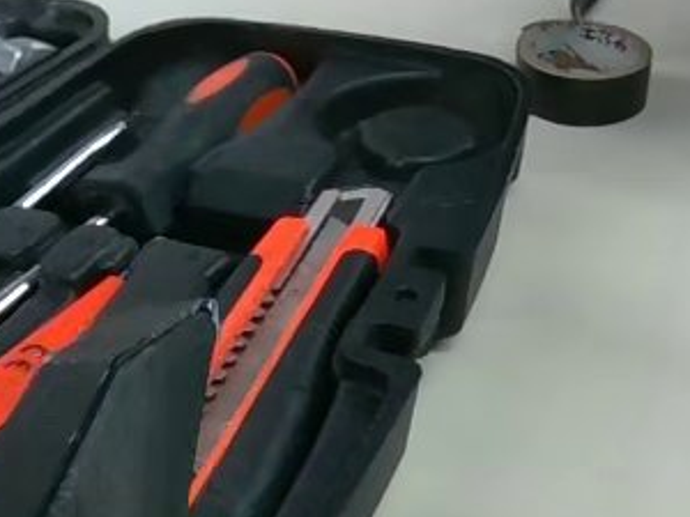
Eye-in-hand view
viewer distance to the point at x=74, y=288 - 210 mm.
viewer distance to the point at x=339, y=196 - 235 mm.
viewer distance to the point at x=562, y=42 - 319 mm.
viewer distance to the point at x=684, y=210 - 254 mm.
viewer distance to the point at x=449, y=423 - 192 mm.
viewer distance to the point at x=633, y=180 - 269 mm.
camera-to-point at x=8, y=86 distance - 277 mm.
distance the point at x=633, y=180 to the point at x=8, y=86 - 187 mm.
